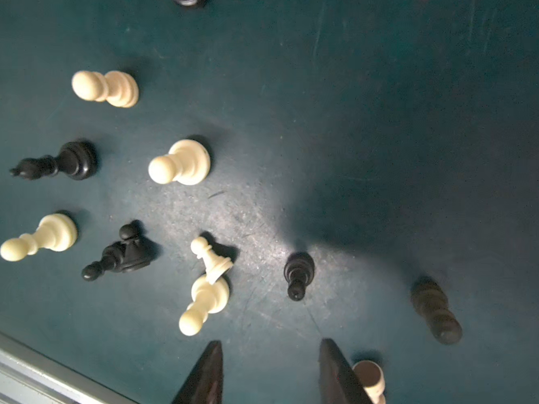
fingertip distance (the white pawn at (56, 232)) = 14.0 centimetres
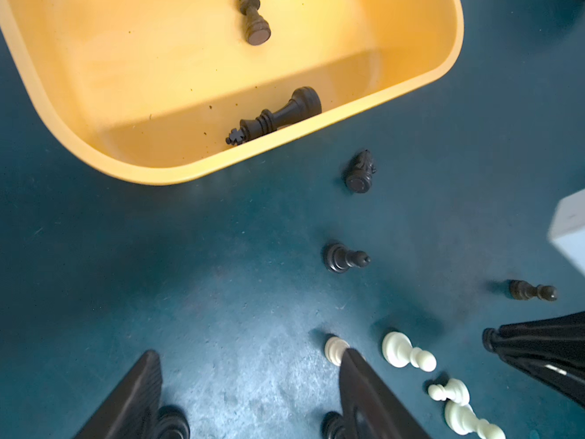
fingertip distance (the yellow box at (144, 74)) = 16.8 centimetres
